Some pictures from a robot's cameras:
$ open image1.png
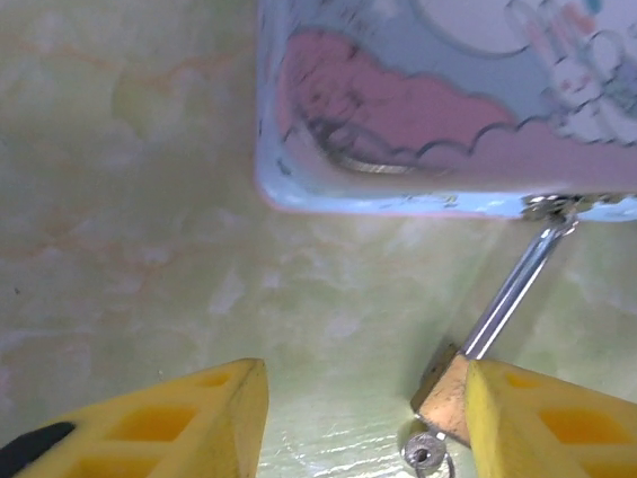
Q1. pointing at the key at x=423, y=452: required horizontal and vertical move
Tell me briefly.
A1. Roughly 0.8 inches to the right and 2.9 inches down.

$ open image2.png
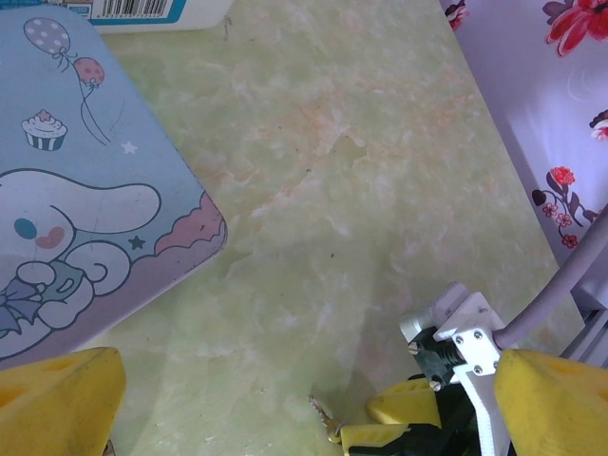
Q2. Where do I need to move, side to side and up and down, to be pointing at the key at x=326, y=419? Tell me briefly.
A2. Approximately 0.5 inches to the right and 6.3 inches down.

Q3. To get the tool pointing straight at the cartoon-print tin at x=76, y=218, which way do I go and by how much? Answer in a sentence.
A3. Move 3.5 inches to the left and 0.3 inches up.

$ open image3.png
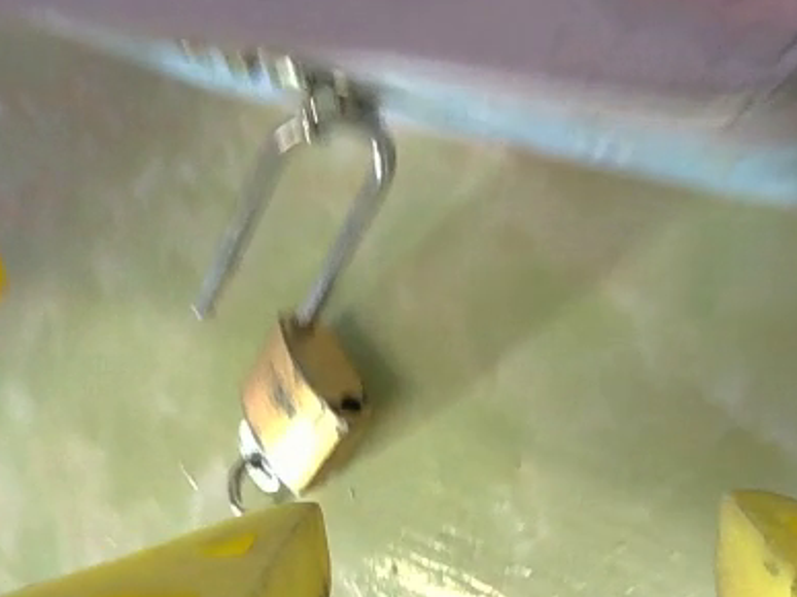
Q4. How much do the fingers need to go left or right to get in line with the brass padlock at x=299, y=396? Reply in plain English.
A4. Roughly 1.7 inches to the left for the brass padlock at x=299, y=396.

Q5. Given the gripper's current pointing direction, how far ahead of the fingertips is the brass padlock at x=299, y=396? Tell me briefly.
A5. About 2.5 inches along the axis.

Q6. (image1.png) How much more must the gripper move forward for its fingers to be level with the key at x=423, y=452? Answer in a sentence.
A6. That'd be 1.0 inches.

